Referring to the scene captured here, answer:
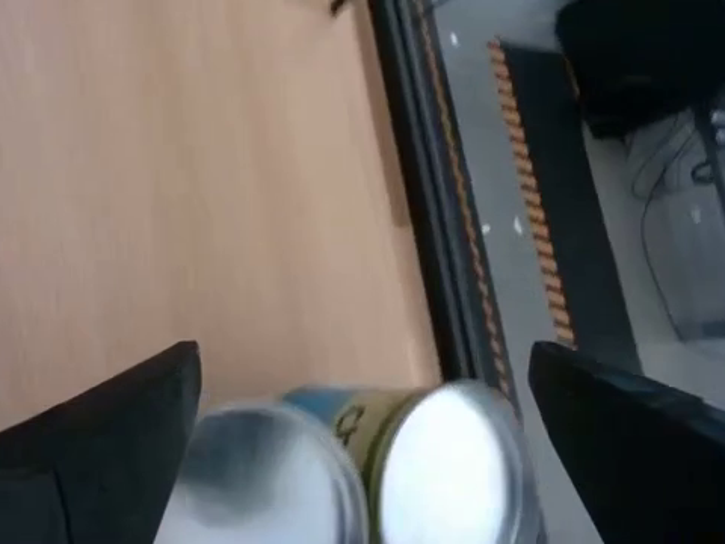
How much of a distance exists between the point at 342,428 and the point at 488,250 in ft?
4.681

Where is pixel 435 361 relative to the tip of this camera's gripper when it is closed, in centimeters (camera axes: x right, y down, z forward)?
(4.6, 4.2, 22.7)

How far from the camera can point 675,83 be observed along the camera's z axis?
188.7cm

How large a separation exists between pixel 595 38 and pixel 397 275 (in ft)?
7.195

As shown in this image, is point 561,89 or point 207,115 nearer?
point 207,115

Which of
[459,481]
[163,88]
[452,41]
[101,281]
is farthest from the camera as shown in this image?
[452,41]

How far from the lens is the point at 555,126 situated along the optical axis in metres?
1.868

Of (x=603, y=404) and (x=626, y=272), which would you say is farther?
(x=626, y=272)

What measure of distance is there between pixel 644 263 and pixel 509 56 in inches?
38.18

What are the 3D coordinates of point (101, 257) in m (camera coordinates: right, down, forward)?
(-0.106, -0.006, 0.192)

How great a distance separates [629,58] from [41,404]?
7.657 feet

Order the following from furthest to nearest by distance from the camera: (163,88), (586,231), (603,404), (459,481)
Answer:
(586,231) → (163,88) → (459,481) → (603,404)

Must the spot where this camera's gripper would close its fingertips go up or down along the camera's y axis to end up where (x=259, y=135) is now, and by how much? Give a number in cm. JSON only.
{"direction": "up", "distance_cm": 8.8}

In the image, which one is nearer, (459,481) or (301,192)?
(459,481)

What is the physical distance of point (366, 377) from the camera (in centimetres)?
25.4

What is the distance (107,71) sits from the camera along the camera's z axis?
207mm

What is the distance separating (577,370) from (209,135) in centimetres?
19.5

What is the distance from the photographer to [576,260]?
1.761 meters

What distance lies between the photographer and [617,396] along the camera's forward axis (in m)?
0.083

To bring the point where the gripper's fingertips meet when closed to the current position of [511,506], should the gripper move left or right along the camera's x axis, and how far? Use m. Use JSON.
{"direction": "right", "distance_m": 0.044}

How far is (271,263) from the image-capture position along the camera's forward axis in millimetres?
234

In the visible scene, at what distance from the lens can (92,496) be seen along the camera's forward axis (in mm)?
63

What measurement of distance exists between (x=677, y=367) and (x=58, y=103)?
7.552 feet

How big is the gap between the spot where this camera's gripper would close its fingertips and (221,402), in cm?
12.3

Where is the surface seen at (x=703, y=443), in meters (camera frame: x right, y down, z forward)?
(0.045, 0.023, 0.067)

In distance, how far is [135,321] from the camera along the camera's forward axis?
0.194m

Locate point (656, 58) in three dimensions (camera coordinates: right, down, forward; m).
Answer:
(1.101, -0.804, 1.919)
